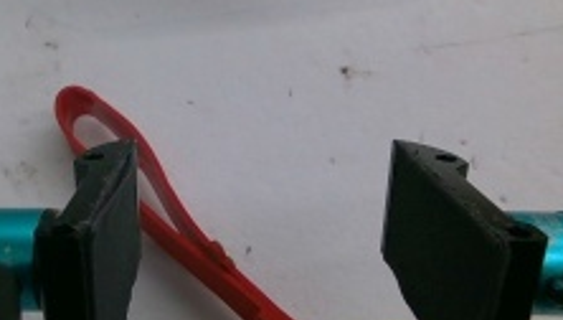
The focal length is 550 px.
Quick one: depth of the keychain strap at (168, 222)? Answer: 0.168 m
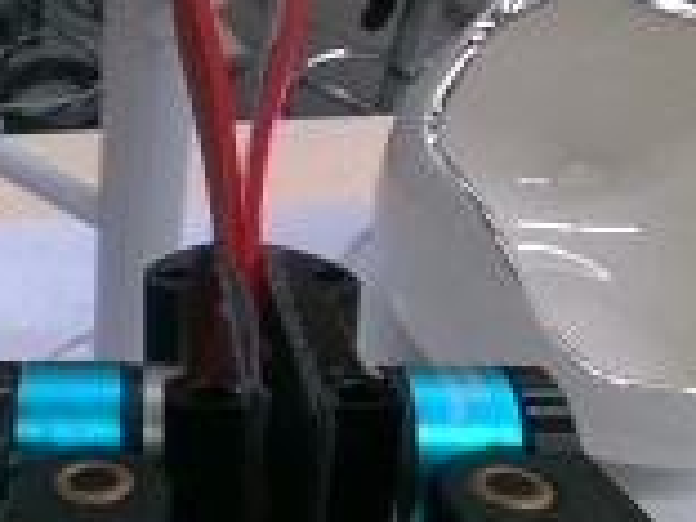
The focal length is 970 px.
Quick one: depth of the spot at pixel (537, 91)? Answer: 0.296 m
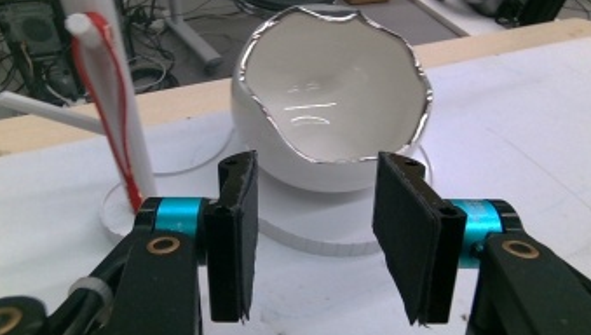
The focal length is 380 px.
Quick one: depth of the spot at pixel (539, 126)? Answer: 0.388 m
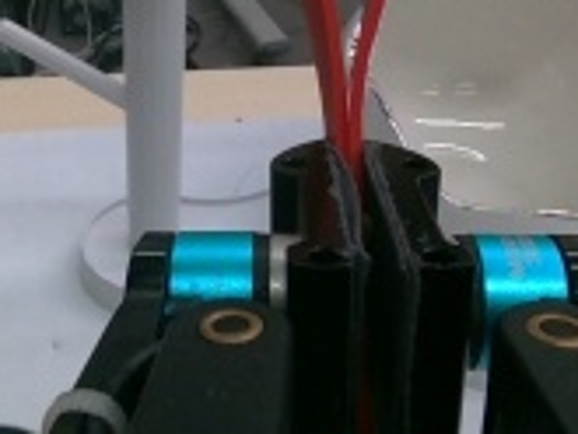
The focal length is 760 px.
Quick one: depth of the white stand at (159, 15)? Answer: 0.230 m
